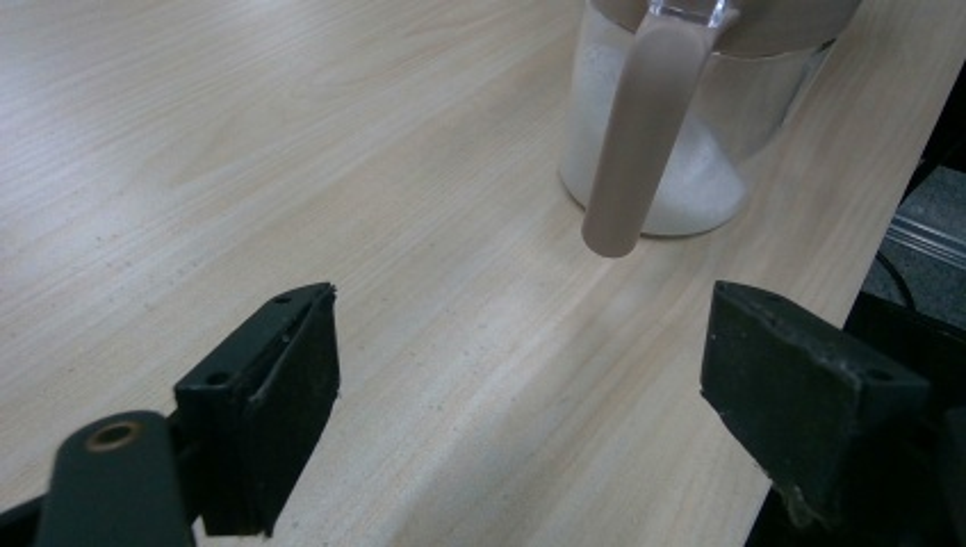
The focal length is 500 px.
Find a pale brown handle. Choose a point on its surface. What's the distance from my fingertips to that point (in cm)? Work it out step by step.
Where the fingertips would meet: pixel (525, 306), depth ≈ 11.4 cm
Pale brown handle: pixel (643, 131), depth ≈ 12.6 cm
Ahead = object depth - fingertip depth = 12.6 - 11.4 = 1.2 cm
Right of the fingertips ≈ 3.1 cm
Down from the fingertips ≈ -4.4 cm
Total distance = √(ahead² + right² + down²) = √(1.2² + 3.1² + (-4.4)²) = 5.5 cm
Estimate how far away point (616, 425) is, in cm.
14.9
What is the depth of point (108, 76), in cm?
26.2
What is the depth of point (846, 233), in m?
0.199
